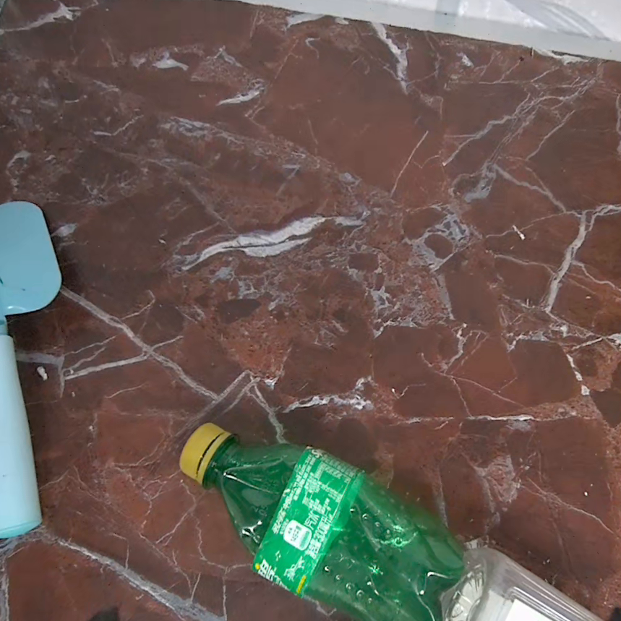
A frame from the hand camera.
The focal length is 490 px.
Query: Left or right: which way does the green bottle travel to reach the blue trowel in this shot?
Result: left
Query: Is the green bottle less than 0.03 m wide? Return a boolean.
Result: false
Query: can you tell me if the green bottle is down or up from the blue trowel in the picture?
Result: down
